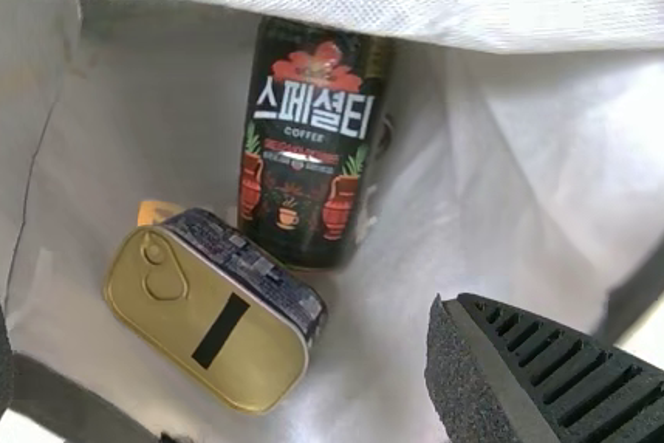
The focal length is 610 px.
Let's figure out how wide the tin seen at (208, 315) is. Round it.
7 centimetres.
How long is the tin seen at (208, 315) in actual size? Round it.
10 centimetres.
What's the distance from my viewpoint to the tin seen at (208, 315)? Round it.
28 centimetres.
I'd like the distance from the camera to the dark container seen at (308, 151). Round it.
29 centimetres.
